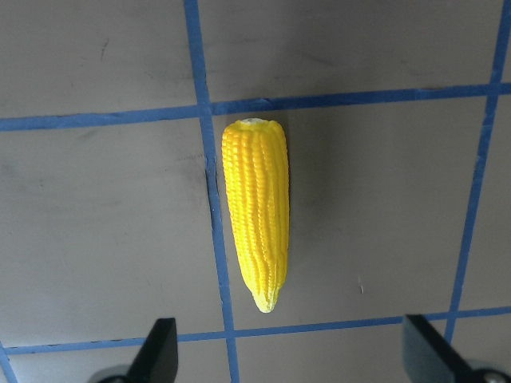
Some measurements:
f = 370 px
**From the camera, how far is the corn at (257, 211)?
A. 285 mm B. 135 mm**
A

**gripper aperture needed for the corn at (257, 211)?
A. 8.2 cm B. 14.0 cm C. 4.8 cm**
C

